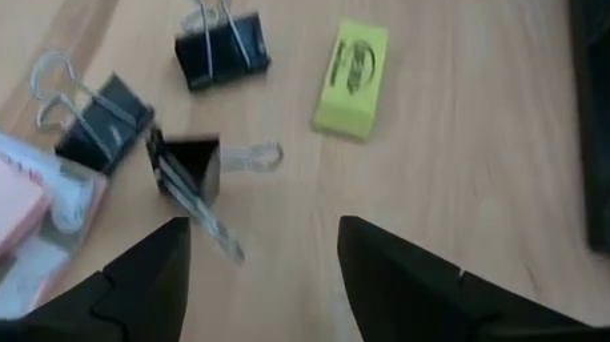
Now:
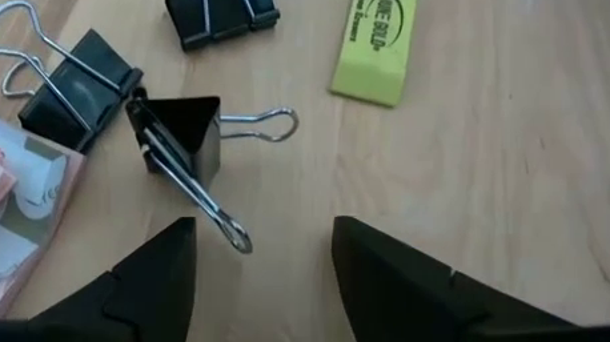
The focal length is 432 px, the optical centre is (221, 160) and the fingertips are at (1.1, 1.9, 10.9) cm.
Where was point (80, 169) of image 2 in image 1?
[105, 190]
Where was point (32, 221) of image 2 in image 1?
[65, 234]
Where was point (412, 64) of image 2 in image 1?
[381, 104]
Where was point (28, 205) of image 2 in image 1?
[62, 221]
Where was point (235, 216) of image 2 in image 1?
[231, 232]
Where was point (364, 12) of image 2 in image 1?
[342, 60]
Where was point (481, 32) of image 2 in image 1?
[441, 76]
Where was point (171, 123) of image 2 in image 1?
[179, 153]
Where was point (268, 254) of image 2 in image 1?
[259, 265]
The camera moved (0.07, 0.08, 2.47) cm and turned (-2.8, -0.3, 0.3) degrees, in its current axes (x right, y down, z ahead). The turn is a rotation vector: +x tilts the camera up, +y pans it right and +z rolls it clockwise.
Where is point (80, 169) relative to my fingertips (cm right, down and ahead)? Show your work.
In image 1: (105, 190)
Lens distortion: small
Corrected for the turn = (105, 190) rotated by (2.8, 0.3, -0.3) degrees = (108, 169)
Parallax in x = 108 - 80 = 28 px
Pixels from centre = 108 - 221 = -113 px
Depth = (focal length * move right - pixels from centre * move ahead) / parallax = (432 * 0.07 - (-113) * 2.47) / 28 = (30.24 - (-279.11)) / 28 = 309.35 / 28 = 11.0 cm
Right of the camera = (x - centre x) * depth / focal length = (80 - 221) * 11.0 / 432 = -3.6 cm
Down from the camera = (y - centre y) * depth / focal length = (169 - 160) * 11.0 / 432 = 0.2 cm
Offset = (right, down, depth) - fingertips = (-3.6, 0.2, 11.0) - (1.1, 1.9, 10.9) = (-4.7, -1.7, 0.1) cm
Between the fingers? maybe
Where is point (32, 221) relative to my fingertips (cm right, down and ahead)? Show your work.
In image 1: (65, 234)
Lens distortion: small
Corrected for the turn = (65, 234) rotated by (2.8, 0.3, -0.3) degrees = (69, 213)
Parallax in x = 69 - 32 = 37 px
Pixels from centre = 69 - 221 = -152 px
Depth = (focal length * move right - pixels from centre * move ahead) / parallax = (432 * 0.07 - (-152) * 2.47) / 37 = (30.24 - (-375.44)) / 37 = 405.68 / 37 = 11.0 cm
Right of the camera = (x - centre x) * depth / focal length = (32 - 221) * 11.0 / 432 = -4.8 cm
Down from the camera = (y - centre y) * depth / focal length = (221 - 160) * 11.0 / 432 = 1.6 cm
Offset = (right, down, depth) - fingertips = (-4.8, 1.6, 11.0) - (1.1, 1.9, 10.9) = (-5.9, -0.3, 0.1) cm
Between the fingers? no
